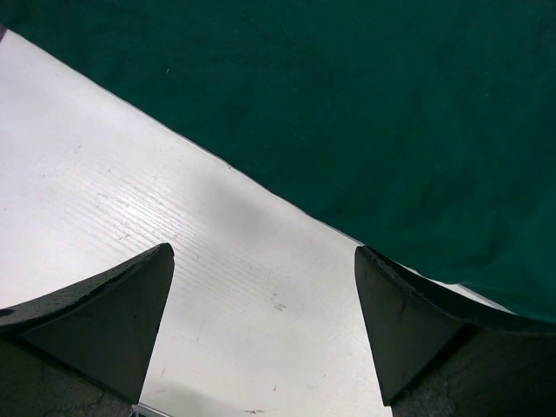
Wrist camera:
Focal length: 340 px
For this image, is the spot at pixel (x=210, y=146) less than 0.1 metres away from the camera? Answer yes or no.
no

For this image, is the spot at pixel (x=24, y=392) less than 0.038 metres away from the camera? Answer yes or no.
no

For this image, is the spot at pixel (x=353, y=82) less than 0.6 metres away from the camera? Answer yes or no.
yes

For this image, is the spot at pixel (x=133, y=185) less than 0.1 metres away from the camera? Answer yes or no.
no

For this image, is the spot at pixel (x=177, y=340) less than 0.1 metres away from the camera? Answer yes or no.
no

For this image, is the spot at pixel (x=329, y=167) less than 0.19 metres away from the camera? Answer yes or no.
no

